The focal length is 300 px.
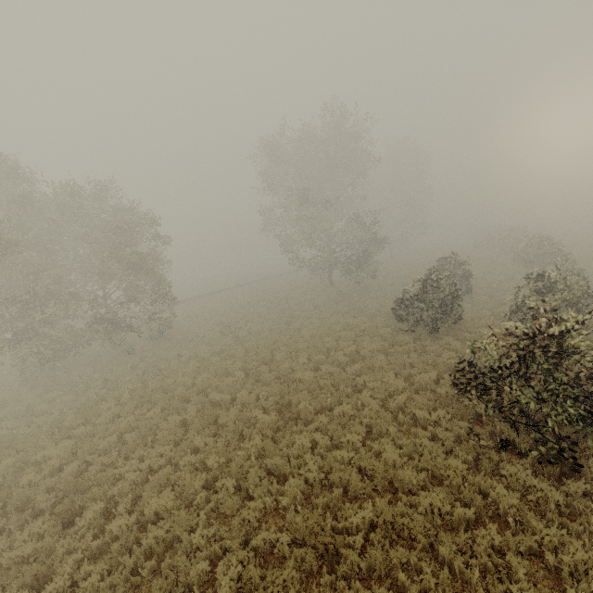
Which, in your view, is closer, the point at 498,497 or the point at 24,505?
the point at 498,497

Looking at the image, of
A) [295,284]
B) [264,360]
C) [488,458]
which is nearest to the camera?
[488,458]

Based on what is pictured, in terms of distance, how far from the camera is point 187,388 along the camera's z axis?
14422 mm

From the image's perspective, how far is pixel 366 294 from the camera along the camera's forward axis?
88.2 feet

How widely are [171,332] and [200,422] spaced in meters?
17.1

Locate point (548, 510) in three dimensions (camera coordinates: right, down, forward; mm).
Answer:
(5137, 4380, 6055)

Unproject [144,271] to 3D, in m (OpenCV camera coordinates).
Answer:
(-9.74, -1.57, 18.94)

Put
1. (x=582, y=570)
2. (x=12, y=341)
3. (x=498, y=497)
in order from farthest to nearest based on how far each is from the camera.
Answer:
(x=12, y=341), (x=498, y=497), (x=582, y=570)

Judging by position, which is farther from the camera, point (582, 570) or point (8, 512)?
point (8, 512)

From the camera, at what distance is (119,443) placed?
11.2m

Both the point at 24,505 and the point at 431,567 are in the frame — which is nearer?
the point at 431,567

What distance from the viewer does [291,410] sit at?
10.6 metres

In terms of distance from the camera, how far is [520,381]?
7.89 m

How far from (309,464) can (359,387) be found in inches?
188

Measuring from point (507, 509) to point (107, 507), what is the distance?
9961 millimetres

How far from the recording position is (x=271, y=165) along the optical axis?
2827cm

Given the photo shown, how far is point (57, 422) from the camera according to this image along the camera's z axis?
40.8ft

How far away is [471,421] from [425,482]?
286 centimetres

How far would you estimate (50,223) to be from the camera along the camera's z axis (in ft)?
56.5

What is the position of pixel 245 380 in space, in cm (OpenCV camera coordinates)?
(-244, 398, 1409)

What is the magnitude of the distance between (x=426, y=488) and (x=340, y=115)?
2848 cm

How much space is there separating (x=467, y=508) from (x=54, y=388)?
19579 mm
